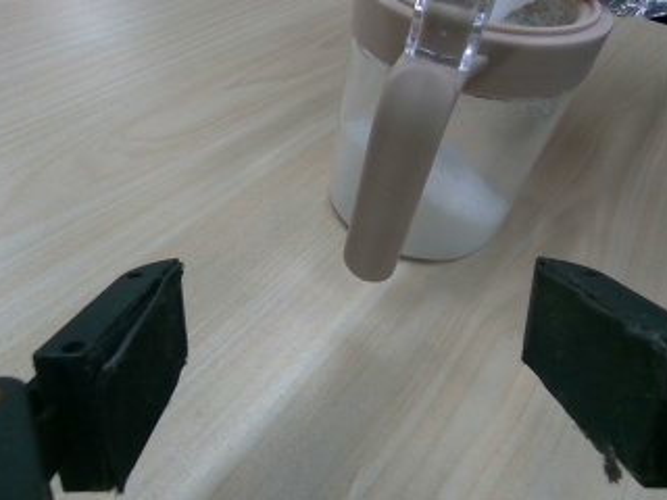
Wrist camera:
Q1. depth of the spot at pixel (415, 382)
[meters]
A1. Depth: 0.152 m.

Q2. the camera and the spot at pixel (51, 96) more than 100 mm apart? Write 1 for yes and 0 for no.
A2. 1

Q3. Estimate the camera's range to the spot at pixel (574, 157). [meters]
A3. It's 0.256 m away.

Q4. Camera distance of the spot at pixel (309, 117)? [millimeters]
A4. Roughly 250 mm from the viewpoint.

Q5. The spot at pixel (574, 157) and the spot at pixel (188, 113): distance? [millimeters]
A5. approx 214 mm

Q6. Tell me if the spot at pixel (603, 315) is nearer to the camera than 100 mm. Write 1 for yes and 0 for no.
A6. 1

